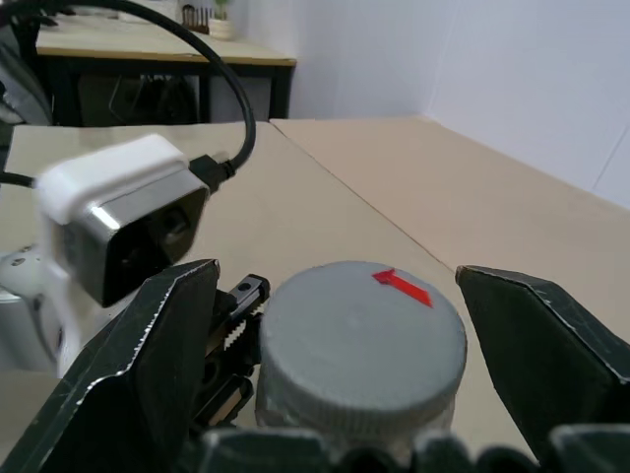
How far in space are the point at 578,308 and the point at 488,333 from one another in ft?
0.067

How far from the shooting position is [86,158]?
115 millimetres

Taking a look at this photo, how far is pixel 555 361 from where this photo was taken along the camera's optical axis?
0.066 m

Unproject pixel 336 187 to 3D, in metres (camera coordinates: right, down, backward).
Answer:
(0.035, -0.066, -0.516)

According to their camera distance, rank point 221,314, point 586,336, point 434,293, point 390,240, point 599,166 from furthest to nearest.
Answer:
point 599,166 > point 390,240 > point 221,314 > point 434,293 > point 586,336

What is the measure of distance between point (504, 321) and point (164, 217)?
10.2 centimetres

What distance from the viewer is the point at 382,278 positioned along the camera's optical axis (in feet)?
0.301

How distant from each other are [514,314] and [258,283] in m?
0.105

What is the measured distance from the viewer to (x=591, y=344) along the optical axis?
0.061 meters

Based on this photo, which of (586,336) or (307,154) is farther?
(307,154)

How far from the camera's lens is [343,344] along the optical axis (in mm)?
76

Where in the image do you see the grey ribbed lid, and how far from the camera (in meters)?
(359, 345), 0.076 meters

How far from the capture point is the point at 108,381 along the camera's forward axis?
5.6 centimetres

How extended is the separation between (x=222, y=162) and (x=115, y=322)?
10.8 cm

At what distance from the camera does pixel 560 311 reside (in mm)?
67

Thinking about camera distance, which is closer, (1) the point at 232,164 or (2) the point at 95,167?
(2) the point at 95,167

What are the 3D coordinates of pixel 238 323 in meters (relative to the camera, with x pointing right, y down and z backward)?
(-0.028, 0.034, -0.152)

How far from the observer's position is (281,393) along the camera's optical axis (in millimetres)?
73
